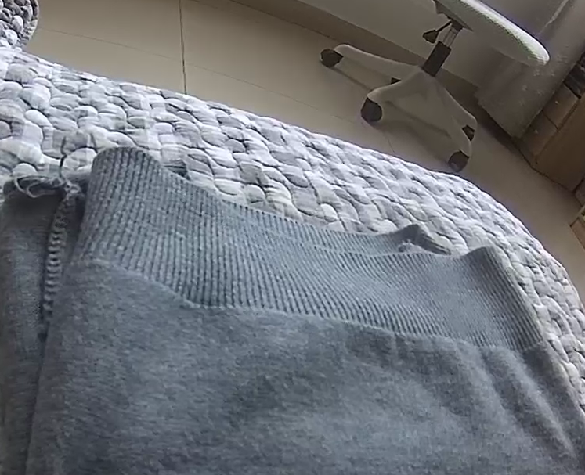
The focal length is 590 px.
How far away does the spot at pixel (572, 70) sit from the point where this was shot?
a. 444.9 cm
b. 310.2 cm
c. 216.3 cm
c. 216.3 cm
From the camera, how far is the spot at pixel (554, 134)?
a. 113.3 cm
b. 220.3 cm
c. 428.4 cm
b. 220.3 cm
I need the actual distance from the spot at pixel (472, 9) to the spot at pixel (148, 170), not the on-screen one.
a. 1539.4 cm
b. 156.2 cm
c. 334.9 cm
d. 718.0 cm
b. 156.2 cm
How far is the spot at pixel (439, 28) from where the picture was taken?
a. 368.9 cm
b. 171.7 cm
b. 171.7 cm
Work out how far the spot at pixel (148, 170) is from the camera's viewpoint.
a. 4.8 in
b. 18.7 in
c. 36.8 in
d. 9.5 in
d. 9.5 in
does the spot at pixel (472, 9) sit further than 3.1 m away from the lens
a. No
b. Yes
a. No
